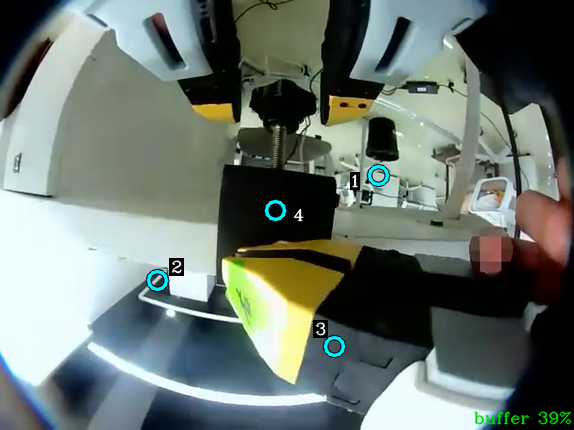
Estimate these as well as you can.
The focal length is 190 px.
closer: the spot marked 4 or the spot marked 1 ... spot marked 4
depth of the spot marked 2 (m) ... 3.6
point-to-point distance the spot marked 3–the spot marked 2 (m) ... 4.9
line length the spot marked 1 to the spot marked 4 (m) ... 3.2
